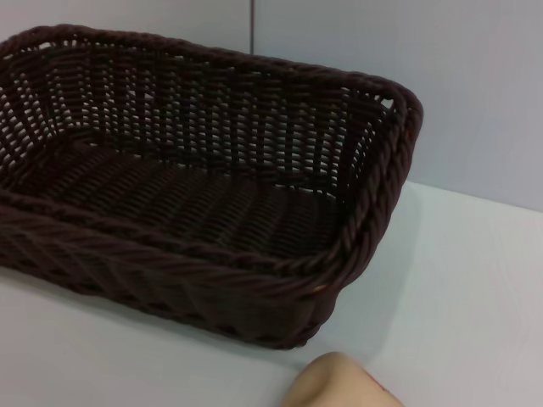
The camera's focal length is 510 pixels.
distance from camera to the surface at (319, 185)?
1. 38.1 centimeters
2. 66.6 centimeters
1.
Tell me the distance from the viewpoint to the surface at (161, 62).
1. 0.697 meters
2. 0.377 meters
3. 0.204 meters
2.
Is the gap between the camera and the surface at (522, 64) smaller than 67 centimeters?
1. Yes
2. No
1.
